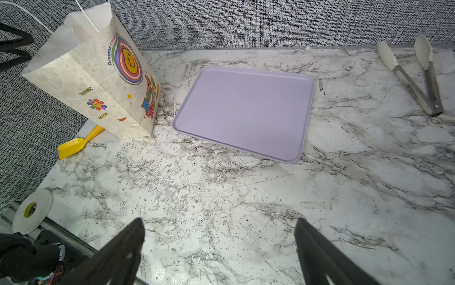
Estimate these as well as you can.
What length does the flat lilac tray near (246,111) have? Use meters. -> 0.387
Any idea how far the tape roll near (32,209) is from the flat lilac tray near (246,111)? Use meters. -> 0.712
At what distance from the camera does the paper bag near (98,81) appear? Use meters. -> 0.360
What's the depth to the flat lilac tray near (246,111)? Use meters. -> 0.472
